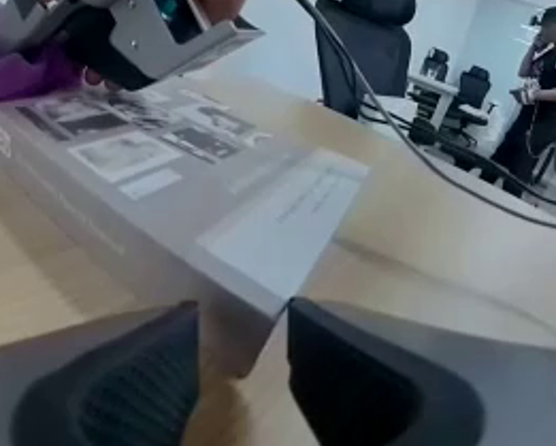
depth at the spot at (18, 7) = 12.4 cm
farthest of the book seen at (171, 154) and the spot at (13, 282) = the book seen at (171, 154)
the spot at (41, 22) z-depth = 13.2 cm
